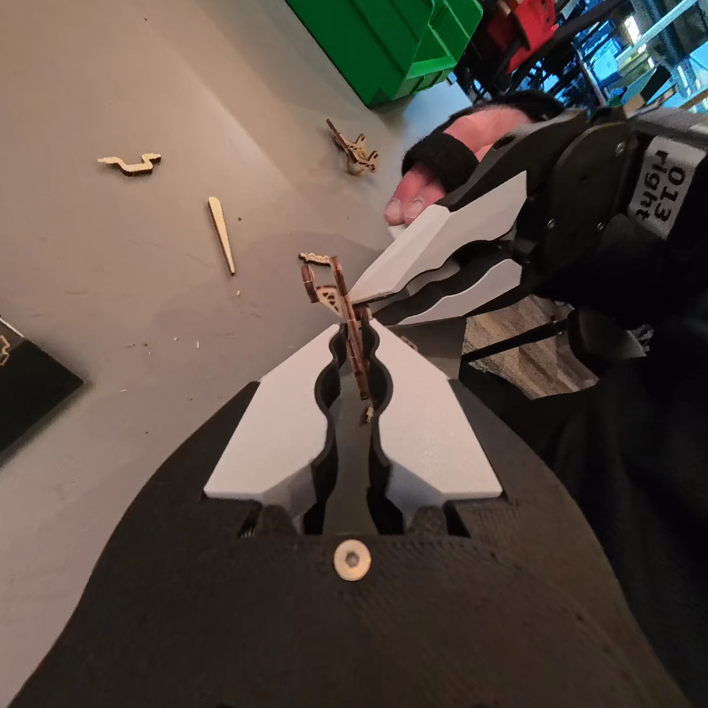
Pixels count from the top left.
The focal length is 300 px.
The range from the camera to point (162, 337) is 15.1cm.
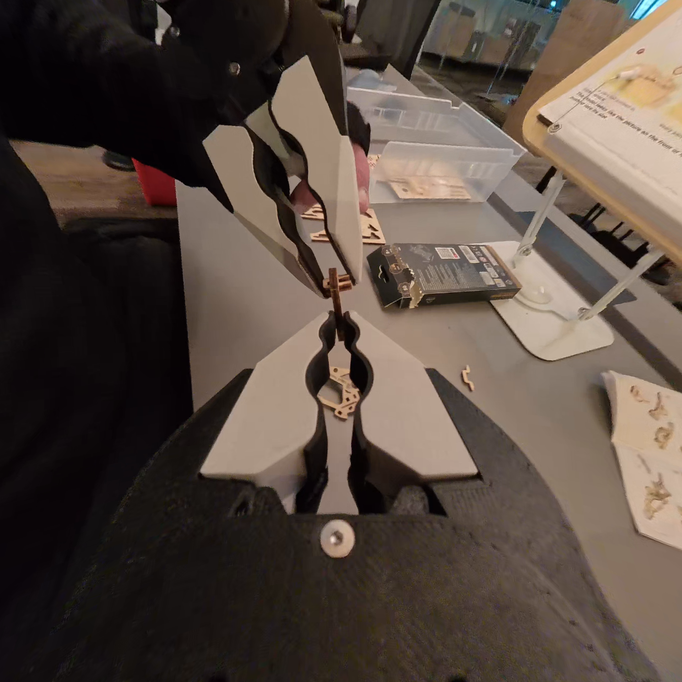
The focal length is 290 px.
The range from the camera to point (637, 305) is 47.9cm.
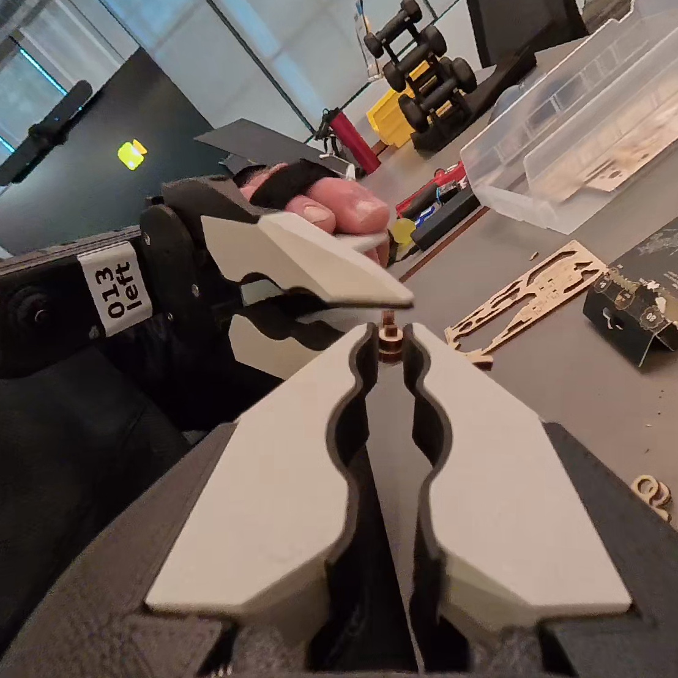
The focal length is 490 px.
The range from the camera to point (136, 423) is 36.4cm.
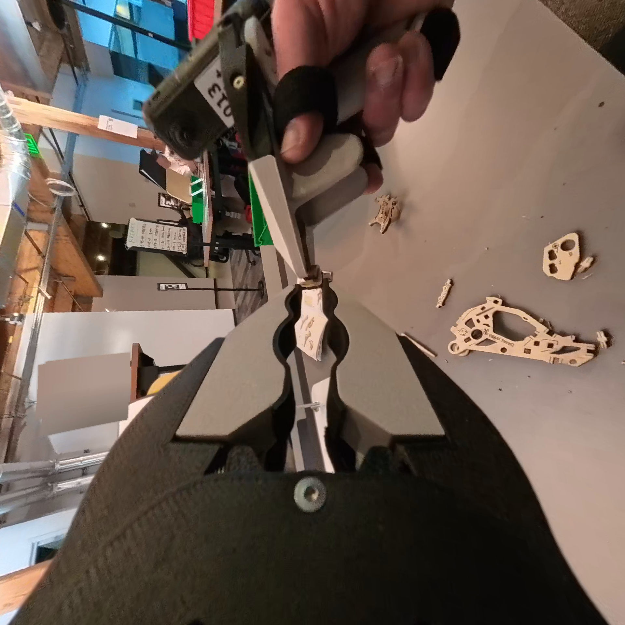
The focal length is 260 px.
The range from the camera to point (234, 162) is 318.4cm.
